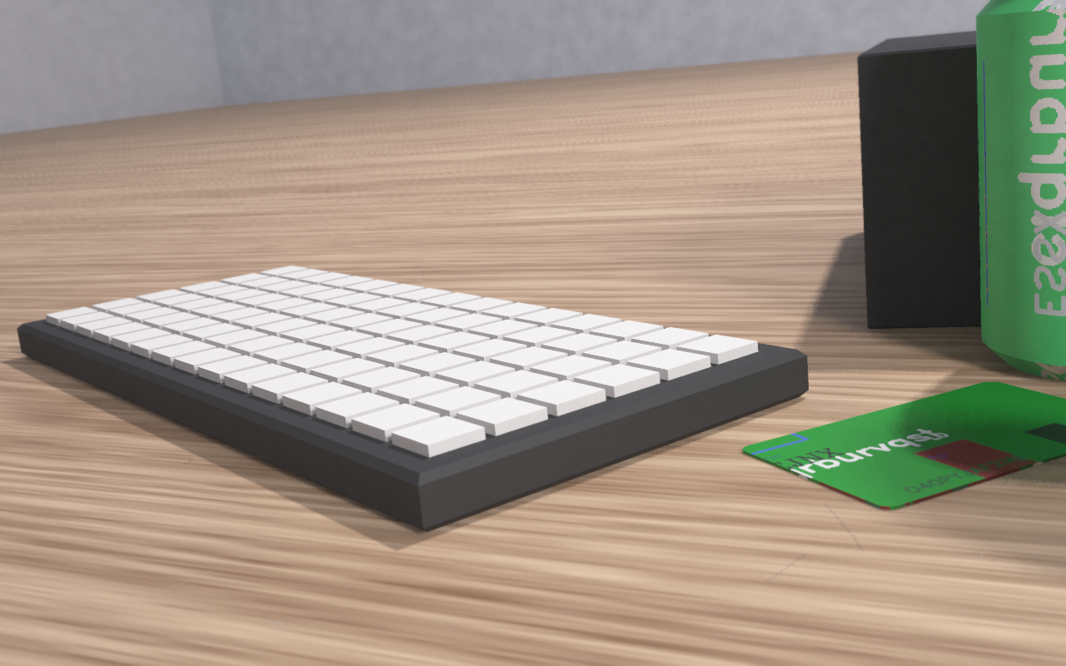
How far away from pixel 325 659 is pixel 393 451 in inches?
3.00

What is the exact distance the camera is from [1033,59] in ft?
1.069

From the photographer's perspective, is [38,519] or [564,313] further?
[564,313]

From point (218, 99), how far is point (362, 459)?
479.2 cm

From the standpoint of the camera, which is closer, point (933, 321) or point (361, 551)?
point (361, 551)

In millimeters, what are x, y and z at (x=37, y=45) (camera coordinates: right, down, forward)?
(-1610, -936, 4077)

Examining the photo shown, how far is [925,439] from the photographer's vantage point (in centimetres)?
30.6

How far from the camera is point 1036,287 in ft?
1.112

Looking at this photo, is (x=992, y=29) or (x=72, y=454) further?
(x=72, y=454)

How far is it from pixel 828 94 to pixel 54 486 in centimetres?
157.2

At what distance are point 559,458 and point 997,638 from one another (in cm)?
11.7

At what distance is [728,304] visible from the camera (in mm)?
482

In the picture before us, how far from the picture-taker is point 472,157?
1.281 m

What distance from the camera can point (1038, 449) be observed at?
292 mm

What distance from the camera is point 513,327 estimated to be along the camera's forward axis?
39.9cm

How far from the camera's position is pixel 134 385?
410 millimetres

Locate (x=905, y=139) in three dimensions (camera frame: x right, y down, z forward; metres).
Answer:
(0.120, -0.062, 0.404)
